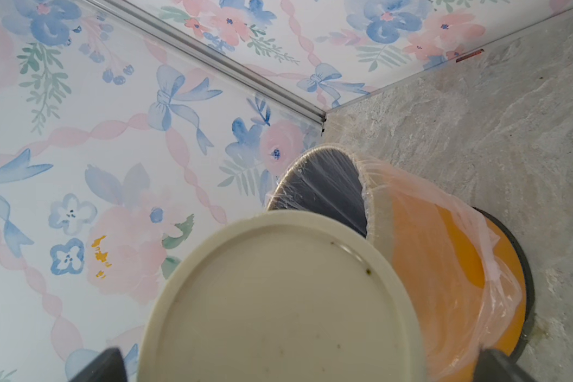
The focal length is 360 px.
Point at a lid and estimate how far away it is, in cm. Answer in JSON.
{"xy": [282, 376], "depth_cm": 9.8}
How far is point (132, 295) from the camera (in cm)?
71.8
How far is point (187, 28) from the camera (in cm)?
81.0
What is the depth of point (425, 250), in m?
0.340
